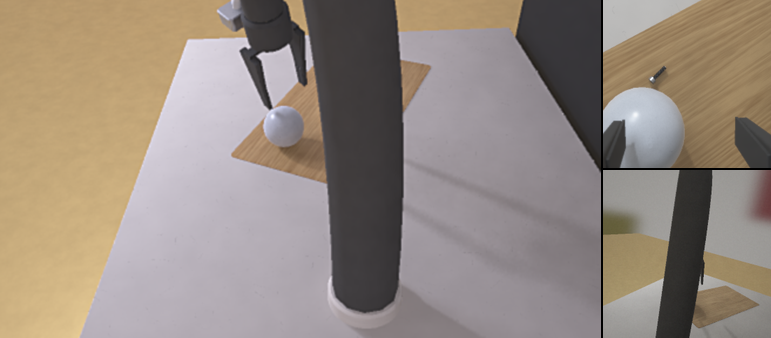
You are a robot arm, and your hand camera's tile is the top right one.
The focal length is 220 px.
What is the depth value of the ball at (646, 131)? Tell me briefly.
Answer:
14.5 centimetres, roughly.
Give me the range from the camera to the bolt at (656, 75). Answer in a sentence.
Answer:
The bolt at (656, 75) sits about 20.6 centimetres away.
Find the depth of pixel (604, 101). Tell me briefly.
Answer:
19.6 centimetres.
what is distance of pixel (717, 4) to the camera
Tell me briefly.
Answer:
Roughly 22.9 centimetres from the viewpoint.
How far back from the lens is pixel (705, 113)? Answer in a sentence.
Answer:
I'd say 23.3 centimetres.
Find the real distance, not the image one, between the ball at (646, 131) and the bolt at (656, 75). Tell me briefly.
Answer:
About 7.3 centimetres.
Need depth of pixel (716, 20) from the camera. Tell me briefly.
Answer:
23.0 centimetres from the camera.
